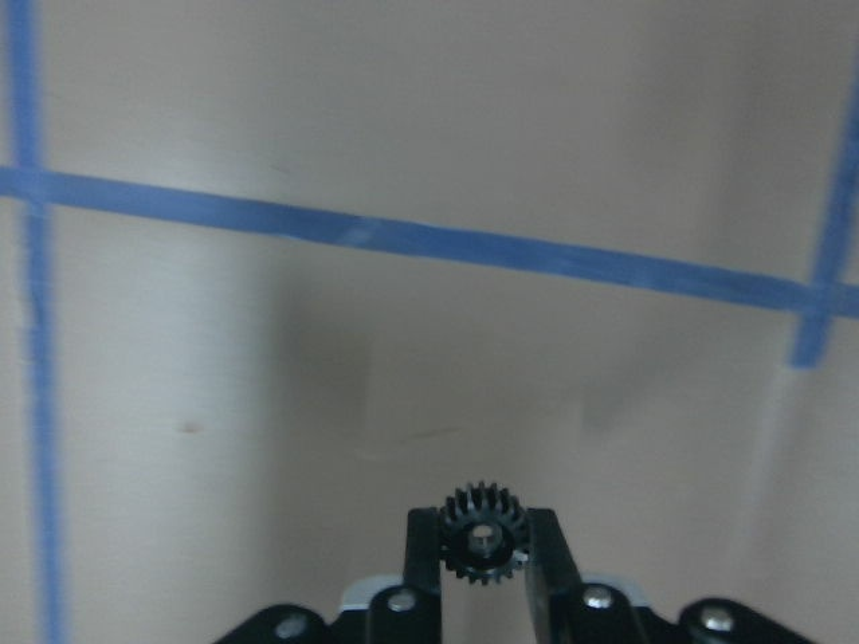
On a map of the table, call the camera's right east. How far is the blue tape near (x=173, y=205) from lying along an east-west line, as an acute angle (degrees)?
8°.
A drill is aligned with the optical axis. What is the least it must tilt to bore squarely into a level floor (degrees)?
13°.
